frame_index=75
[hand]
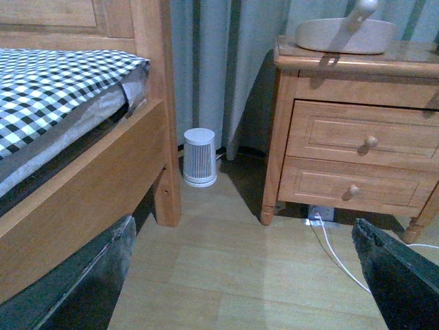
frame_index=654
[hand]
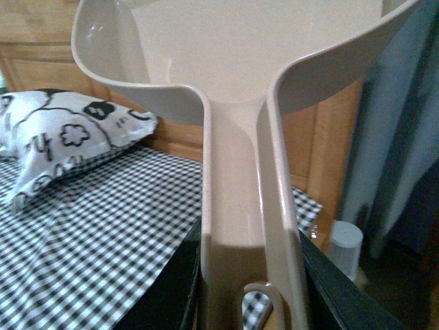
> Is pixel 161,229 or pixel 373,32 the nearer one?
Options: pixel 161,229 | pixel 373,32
pixel 373,32
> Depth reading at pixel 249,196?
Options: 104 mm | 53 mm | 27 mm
104 mm
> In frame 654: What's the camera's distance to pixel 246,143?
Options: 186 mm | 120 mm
120 mm
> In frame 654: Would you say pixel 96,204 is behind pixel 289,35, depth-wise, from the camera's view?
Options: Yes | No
Yes
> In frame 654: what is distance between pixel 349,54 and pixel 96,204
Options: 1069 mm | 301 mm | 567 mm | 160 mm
567 mm
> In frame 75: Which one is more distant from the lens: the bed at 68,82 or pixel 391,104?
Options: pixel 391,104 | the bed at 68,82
pixel 391,104
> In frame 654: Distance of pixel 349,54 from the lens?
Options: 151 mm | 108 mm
108 mm
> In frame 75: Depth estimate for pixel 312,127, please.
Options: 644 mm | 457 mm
644 mm
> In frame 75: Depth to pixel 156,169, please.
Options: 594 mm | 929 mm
594 mm
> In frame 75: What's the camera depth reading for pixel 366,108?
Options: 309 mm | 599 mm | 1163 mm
599 mm
